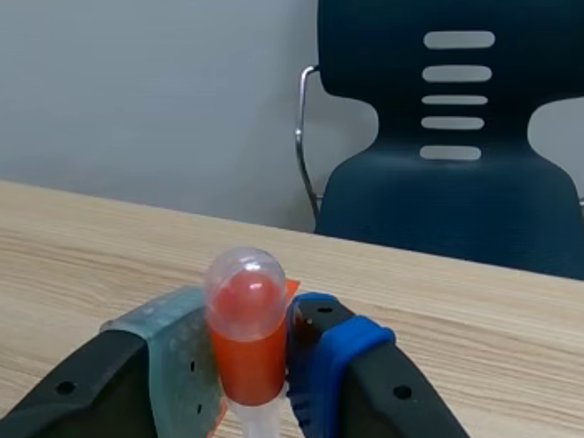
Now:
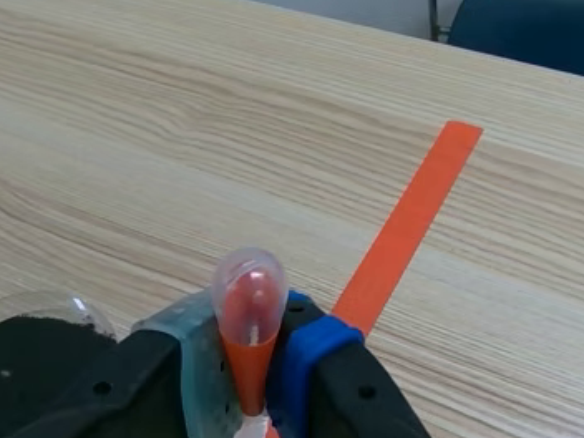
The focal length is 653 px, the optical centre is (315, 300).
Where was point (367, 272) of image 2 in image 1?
hidden
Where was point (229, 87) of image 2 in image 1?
[138, 267]
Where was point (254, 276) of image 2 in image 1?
moved
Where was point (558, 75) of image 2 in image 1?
[348, 243]
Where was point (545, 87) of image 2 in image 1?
[340, 252]
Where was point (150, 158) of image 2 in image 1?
[85, 318]
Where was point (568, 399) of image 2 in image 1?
out of view
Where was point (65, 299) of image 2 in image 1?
hidden
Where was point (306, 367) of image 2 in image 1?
on the gripper
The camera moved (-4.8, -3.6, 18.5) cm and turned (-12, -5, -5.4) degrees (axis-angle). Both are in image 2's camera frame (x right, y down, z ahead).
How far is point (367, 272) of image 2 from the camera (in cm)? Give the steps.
In image 1: hidden, so can't triangulate
Depth ≈ 29.6 cm
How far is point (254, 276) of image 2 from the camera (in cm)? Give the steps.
In image 1: it moved, so can't triangulate
Depth ≈ 9.7 cm
